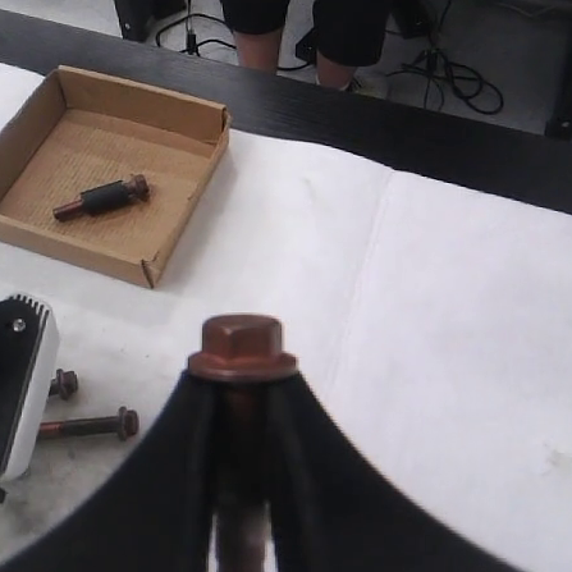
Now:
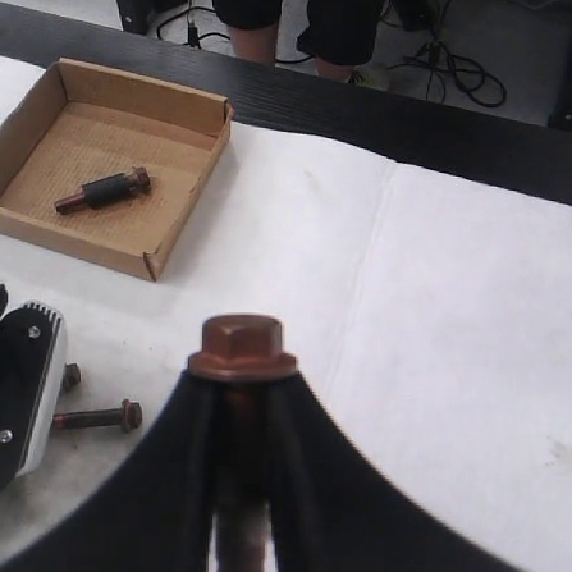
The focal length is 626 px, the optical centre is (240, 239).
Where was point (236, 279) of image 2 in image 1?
[233, 286]
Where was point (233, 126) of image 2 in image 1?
[231, 133]
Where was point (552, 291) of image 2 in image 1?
[549, 298]
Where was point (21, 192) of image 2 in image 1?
[19, 199]
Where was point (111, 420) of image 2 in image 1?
[108, 427]
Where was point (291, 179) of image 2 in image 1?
[289, 187]
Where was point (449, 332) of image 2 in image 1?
[447, 339]
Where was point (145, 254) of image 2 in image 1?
[143, 261]
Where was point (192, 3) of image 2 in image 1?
[191, 9]
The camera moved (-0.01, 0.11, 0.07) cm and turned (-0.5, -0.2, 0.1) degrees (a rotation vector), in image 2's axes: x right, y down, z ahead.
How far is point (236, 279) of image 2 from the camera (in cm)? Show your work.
In image 1: (233, 286)
Lens distortion: small
With the camera's turn undone = (233, 286) rotated by (0.5, 0.2, -0.1) degrees = (235, 281)
Shift in y = 281 - 279 = 2 px, too small to triangulate
Depth ≈ 45.3 cm
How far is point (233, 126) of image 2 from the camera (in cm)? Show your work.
In image 1: (231, 133)
Lens distortion: small
With the camera's turn undone = (231, 133) rotated by (0.5, 0.2, -0.1) degrees = (233, 127)
Shift in y = 127 - 126 = 1 px, too small to triangulate
Depth ≈ 53.3 cm
